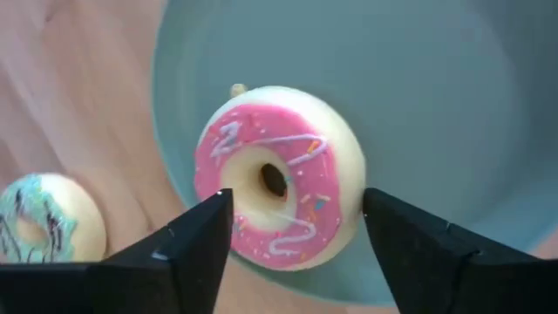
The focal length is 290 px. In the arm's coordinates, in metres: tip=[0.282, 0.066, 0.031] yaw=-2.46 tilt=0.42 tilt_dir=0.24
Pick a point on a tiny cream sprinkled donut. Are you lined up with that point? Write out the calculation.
Tiny cream sprinkled donut: at (275, 135)
Where the gripper would land: (305, 205)
Offset right in the image ≈ -0.010 m
Offset up in the image ≈ 0.027 m
Image right, in the arm's axes = (cos(yaw), sin(yaw)) = (cos(-2.46), sin(-2.46)) = (-0.777, -0.630)
Image up, in the arm's axes = (-sin(yaw), cos(yaw)) = (0.630, -0.777)
Move = offset right × image right + offset up × image up = -0.010 × (-0.777, -0.630) + 0.027 × (0.630, -0.777) = (0.025, -0.015) m
New position = tip + move = (0.282, 0.066) + (0.025, -0.015) = (0.307, 0.051) m
Distance to move = √(0.025² + (-0.015)²) = 0.029 m
Lined up (within 0.02 m)? 0.029 ≥ 0.02, so no
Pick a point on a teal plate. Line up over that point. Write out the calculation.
Teal plate: at (432, 70)
Where the gripper would land: (305, 205)
Offset right in the image ≈ 0.043 m
Offset up in the image ≈ 0.053 m
Image right, in the arm's axes = (cos(yaw), sin(yaw)) = (cos(-2.46), sin(-2.46)) = (-0.777, -0.630)
Image up, in the arm's axes = (-sin(yaw), cos(yaw)) = (0.630, -0.777)
Move = offset right × image right + offset up × image up = 0.043 × (-0.777, -0.630) + 0.053 × (0.630, -0.777) = (0.000, -0.068) m
New position = tip + move = (0.282, 0.066) + (0.000, -0.068) = (0.282, -0.002) m
Distance to move = √(0.000² + (-0.068)²) = 0.068 m
Already lined up (within 0.02 m)? 0.068 ≥ 0.02, so no
